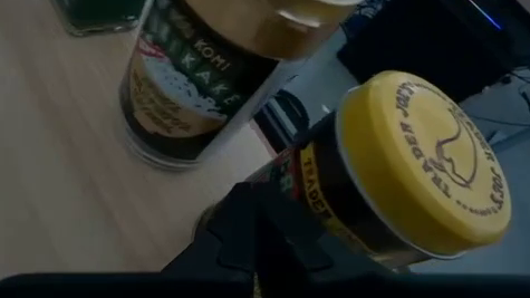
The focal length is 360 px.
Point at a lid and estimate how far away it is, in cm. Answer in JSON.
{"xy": [416, 151], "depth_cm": 8.3}
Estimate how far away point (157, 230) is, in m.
0.163
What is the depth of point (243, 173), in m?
0.200
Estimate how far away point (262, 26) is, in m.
0.103
